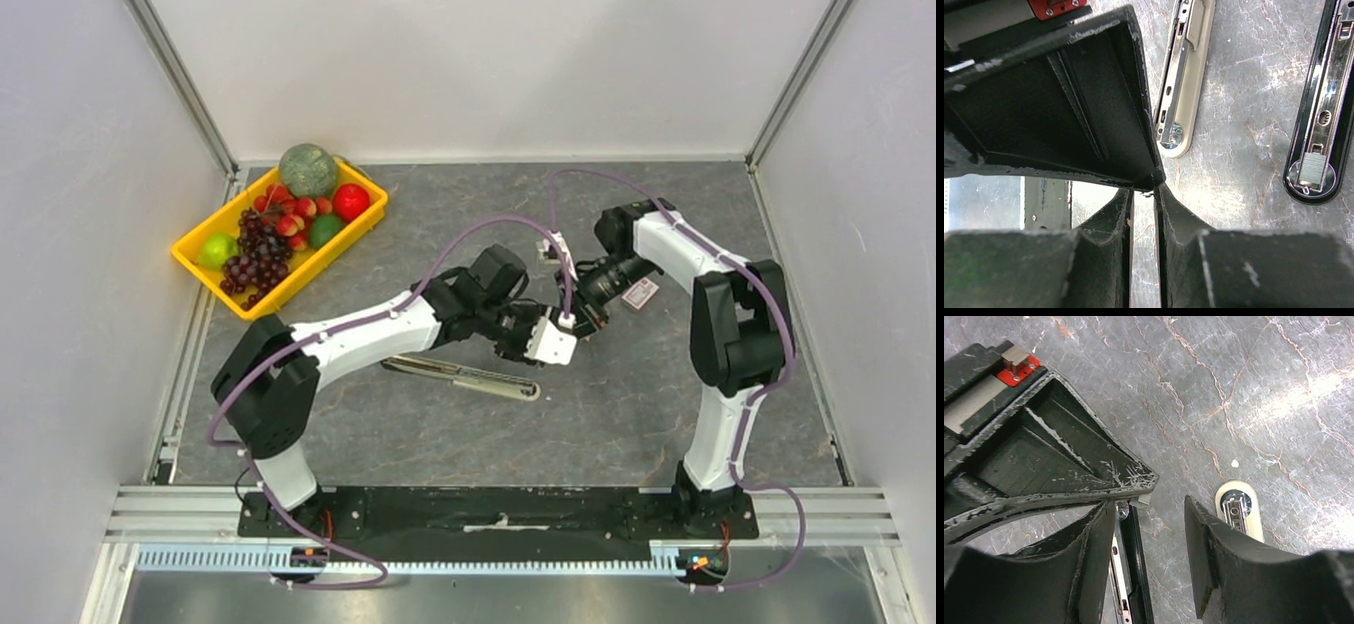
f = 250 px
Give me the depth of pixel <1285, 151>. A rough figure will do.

20 centimetres

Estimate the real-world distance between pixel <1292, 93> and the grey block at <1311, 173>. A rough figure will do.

7 centimetres

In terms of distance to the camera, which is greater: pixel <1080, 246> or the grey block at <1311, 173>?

The grey block at <1311, 173>

